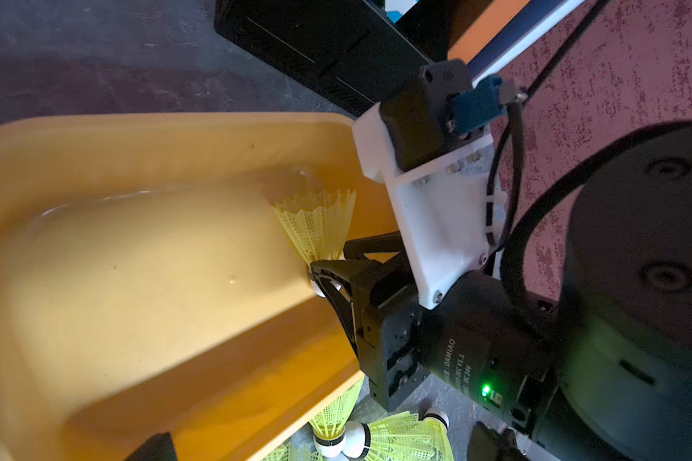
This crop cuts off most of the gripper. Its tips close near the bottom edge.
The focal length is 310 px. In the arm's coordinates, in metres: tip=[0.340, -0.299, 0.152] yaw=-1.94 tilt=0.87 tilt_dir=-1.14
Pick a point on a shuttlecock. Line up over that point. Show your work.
Shuttlecock: at (395, 448)
Spot straight below the gripper: (190, 375)
Gap right in the picture ≈ 0.166 m
Gap up in the picture ≈ -0.074 m
Picture right, in the arm's axes = (cos(yaw), sin(yaw)) = (cos(-1.94), sin(-1.94)) = (-0.361, -0.933)
Picture up, in the arm's axes = (-sin(yaw), cos(yaw)) = (0.933, -0.361)
Move = gap right × picture right + gap up × picture up = 0.166 × (-0.361, -0.933) + (-0.074) × (0.933, -0.361) = (-0.129, -0.128) m
Target = tip + move = (0.340, -0.299) + (-0.129, -0.128) = (0.211, -0.427) m
Distance to move = √((-0.129)² + (-0.128)²) = 0.182 m
Lined up before the move (within 0.02 m)? 0.182 ≥ 0.02, so no
